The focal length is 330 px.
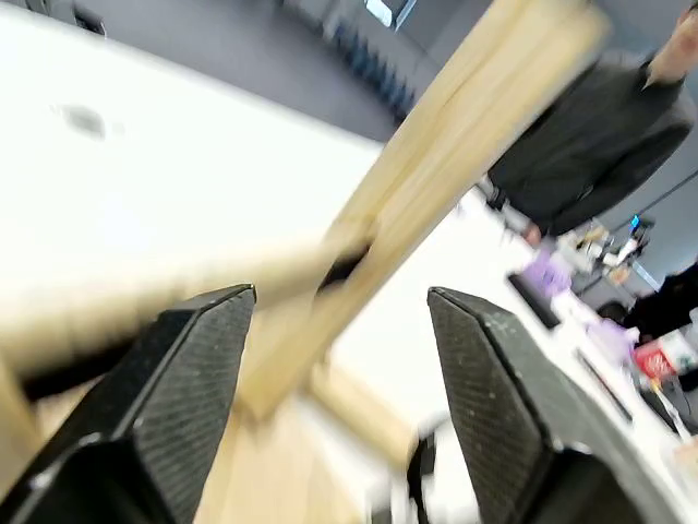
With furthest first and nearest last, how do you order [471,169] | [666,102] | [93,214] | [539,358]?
[666,102], [93,214], [471,169], [539,358]

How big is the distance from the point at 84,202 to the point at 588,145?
130.9 cm

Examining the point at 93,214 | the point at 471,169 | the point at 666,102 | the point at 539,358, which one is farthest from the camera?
the point at 666,102

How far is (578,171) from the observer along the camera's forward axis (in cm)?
109.8

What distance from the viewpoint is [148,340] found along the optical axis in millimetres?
63

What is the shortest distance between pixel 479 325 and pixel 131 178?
0.328m

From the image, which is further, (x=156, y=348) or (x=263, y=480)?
(x=263, y=480)

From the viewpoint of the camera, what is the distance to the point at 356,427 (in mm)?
260

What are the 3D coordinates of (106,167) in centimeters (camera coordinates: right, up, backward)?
(-20.7, 9.5, -28.1)

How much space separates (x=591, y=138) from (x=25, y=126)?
4.369 ft

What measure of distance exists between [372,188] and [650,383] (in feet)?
3.792

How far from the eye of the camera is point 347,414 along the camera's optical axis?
259 mm

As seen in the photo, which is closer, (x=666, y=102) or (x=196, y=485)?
(x=196, y=485)

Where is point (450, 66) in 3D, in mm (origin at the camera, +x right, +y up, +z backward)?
(48, 101, -157)

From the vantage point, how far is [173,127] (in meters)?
0.376

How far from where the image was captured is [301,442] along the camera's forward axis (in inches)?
8.90

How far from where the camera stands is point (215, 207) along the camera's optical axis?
13.29 inches

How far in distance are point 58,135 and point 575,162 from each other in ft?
4.279

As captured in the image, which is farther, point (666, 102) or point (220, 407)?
point (666, 102)

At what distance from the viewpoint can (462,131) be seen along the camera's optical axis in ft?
0.502

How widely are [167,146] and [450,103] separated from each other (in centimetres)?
31.1

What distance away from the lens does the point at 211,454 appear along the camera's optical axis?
0.240 feet

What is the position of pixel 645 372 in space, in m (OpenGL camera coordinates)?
(0.821, -0.260, -0.918)
